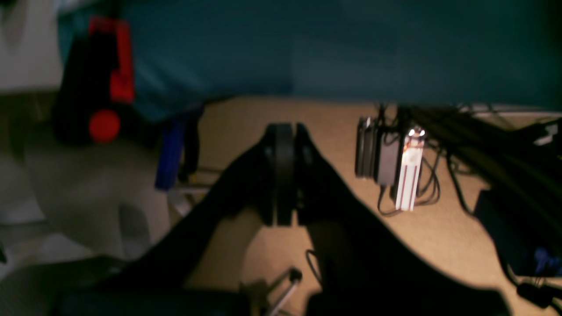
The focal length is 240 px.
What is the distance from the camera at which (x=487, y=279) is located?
97.6 centimetres

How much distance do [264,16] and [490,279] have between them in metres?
1.33

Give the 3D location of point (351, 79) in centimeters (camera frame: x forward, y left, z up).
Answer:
(14.2, -3.9, 4.9)

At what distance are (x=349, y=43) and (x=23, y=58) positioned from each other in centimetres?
28.5

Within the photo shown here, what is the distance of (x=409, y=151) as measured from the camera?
81.9 cm

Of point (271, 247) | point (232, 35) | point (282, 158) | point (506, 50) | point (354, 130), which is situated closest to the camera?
point (282, 158)

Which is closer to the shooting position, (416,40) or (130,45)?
(416,40)

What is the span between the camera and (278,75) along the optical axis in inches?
6.05

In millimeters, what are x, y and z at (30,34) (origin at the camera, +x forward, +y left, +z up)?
(198, 218, 108)

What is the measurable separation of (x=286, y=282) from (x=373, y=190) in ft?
2.24

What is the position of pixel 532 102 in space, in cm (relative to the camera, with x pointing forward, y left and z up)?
(12.3, -13.0, 3.1)

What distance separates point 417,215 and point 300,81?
100.3 centimetres

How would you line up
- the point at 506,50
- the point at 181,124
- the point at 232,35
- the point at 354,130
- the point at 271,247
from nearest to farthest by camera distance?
the point at 506,50, the point at 232,35, the point at 181,124, the point at 354,130, the point at 271,247

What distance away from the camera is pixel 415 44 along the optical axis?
127 mm

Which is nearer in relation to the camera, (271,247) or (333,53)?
(333,53)

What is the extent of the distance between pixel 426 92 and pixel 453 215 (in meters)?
1.01

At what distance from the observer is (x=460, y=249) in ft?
3.15

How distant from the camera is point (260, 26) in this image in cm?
14.7

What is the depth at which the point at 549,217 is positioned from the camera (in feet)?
0.70

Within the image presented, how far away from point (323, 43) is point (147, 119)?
170 mm

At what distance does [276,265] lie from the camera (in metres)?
1.23

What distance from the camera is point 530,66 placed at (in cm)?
11.6

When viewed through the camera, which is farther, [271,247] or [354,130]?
[271,247]
